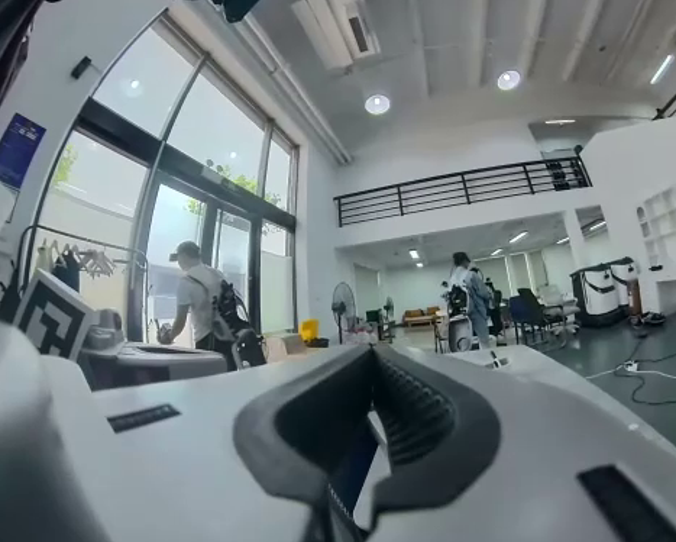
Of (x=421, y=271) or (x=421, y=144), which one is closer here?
(x=421, y=144)

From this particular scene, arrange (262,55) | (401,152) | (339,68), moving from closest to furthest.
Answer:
(262,55), (339,68), (401,152)

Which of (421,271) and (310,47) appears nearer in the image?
(310,47)

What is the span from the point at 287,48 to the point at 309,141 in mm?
1955

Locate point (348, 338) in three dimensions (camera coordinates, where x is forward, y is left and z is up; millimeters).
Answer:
(4291, -178, -1327)

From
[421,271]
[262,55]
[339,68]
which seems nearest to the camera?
[262,55]

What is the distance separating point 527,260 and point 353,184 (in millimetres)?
6658

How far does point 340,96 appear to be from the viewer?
4.209 m

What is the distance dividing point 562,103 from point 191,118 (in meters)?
7.609

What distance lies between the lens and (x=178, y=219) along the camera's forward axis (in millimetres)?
2150

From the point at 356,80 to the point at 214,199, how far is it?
13.143ft

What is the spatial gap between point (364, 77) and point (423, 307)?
23.474ft

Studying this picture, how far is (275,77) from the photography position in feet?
9.107

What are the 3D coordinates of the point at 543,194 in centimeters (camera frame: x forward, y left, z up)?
(301.5, -407.0, 142.5)

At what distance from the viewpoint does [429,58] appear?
10.190ft

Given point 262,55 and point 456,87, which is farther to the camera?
point 456,87

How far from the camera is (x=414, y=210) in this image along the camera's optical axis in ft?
14.446

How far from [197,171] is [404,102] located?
195.26 inches

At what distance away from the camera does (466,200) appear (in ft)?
12.728

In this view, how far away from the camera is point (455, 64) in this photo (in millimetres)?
3102

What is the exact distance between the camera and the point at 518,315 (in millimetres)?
2767

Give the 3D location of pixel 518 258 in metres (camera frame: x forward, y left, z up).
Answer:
(6.144, -6.356, 0.261)

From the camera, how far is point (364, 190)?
16.188 feet
